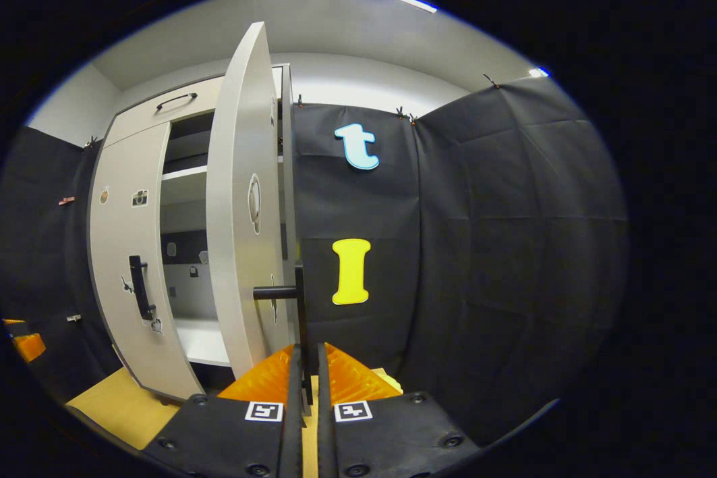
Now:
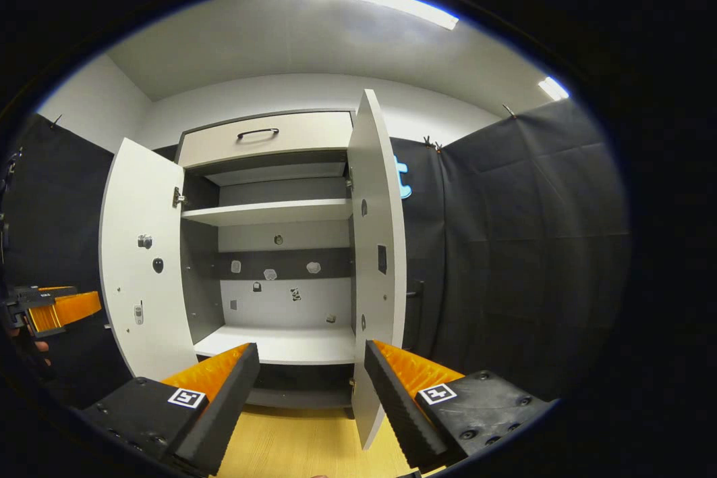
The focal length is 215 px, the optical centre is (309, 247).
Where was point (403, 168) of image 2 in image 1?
[370, 138]
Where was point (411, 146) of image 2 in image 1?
[381, 117]
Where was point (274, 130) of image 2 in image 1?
[191, 95]
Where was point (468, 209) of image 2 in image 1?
[446, 183]
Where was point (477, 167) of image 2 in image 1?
[456, 137]
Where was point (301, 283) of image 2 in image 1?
hidden
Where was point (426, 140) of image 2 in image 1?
[399, 111]
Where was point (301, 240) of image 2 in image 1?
hidden
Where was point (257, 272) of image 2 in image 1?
[193, 255]
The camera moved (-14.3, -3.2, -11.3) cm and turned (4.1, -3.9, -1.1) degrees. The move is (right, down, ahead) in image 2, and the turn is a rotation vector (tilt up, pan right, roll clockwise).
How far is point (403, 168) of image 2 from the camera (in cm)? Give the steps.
Same point in image 1: (370, 138)
Lens distortion: too large to triangulate
Depth by eye: about 97.0 cm
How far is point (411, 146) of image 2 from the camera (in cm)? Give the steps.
Same point in image 1: (381, 117)
Lens distortion: too large to triangulate
Depth by eye: about 100.2 cm
